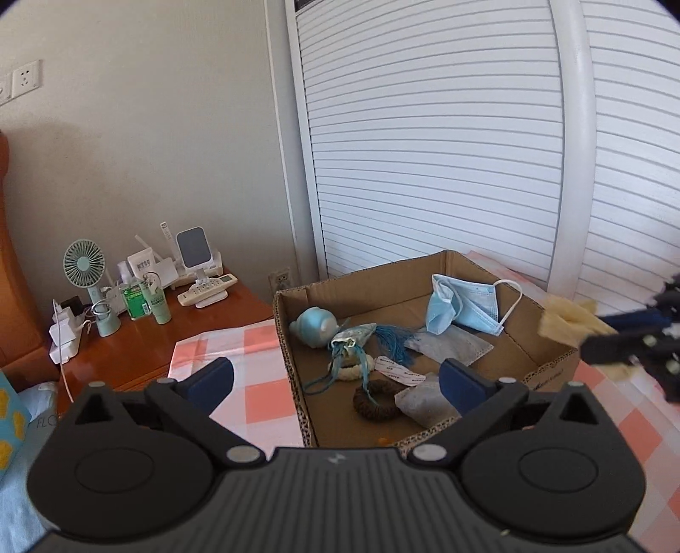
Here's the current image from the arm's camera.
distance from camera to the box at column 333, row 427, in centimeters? 26.4 centimetres
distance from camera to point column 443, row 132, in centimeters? 52.8 centimetres
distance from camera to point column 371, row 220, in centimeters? 79.9 centimetres
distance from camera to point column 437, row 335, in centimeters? 31.9 centimetres
